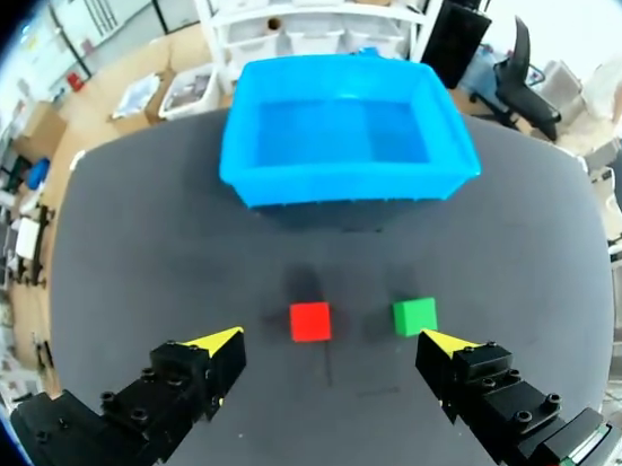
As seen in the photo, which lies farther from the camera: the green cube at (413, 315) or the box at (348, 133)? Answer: the box
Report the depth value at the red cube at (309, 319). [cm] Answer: about 18.2 centimeters
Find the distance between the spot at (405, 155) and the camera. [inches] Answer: about 10.1 inches
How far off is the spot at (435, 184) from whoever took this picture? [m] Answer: about 0.203 meters
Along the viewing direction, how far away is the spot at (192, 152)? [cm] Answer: about 26.7 centimeters
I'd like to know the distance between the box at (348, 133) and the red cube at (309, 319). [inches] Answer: about 8.3 inches
